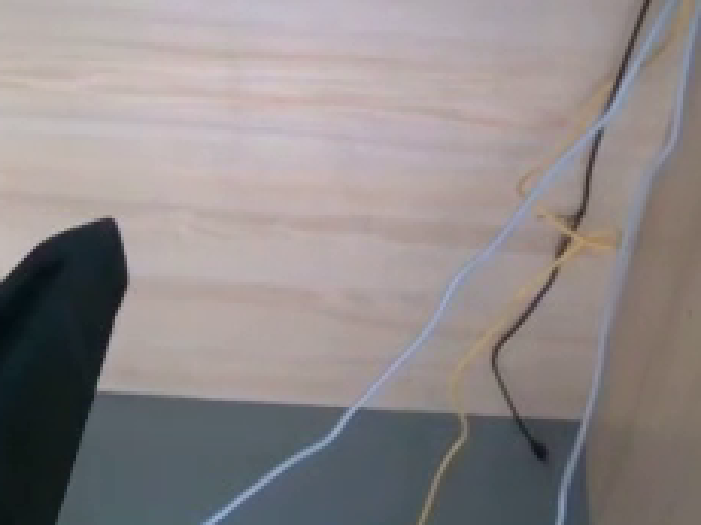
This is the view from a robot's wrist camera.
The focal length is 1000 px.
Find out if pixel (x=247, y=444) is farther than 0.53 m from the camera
yes

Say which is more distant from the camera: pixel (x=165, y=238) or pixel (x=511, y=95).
pixel (x=165, y=238)

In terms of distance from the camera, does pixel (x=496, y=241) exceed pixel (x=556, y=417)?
no

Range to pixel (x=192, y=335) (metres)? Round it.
about 1.3 m

